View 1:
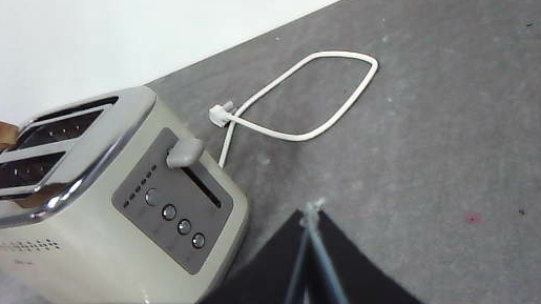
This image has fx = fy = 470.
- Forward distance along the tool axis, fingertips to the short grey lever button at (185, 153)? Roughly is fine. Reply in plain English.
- The short grey lever button at (185, 153) is 24 centimeters ahead.
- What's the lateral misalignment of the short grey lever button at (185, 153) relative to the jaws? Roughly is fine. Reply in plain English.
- From here, 11 centimeters to the left.
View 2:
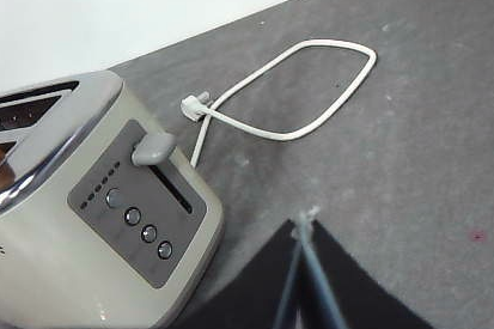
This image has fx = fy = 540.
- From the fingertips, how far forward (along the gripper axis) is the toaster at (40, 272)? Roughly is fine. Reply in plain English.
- Around 19 centimeters forward.
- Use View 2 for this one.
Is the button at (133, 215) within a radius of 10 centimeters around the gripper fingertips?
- Nope
